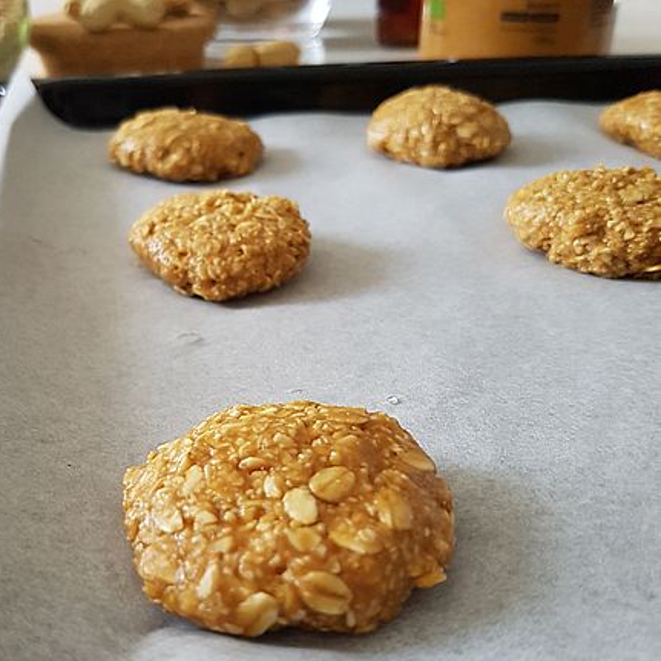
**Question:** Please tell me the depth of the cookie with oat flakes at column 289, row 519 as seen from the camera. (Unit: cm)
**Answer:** Approx. 28.5 centimeters.

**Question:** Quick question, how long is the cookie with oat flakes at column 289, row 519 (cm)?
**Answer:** Approx. 6.3 centimeters.

